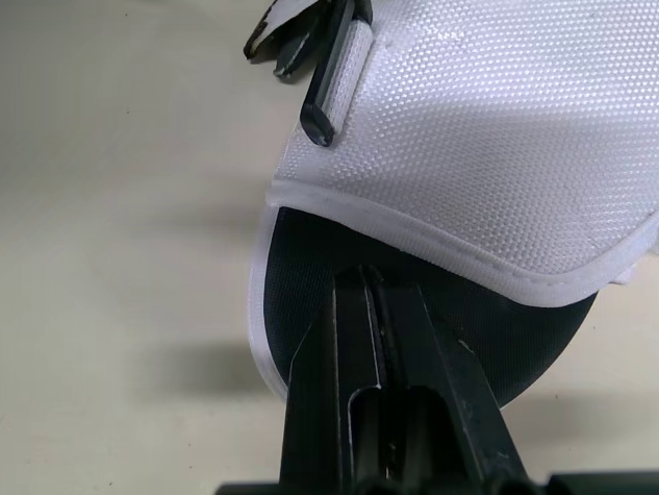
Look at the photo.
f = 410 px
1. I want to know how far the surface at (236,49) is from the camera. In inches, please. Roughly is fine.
5
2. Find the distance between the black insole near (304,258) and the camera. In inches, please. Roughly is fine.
4
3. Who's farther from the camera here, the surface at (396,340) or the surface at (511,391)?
surface at (511,391)
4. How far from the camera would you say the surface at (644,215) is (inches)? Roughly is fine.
4
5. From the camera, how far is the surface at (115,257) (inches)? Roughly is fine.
4
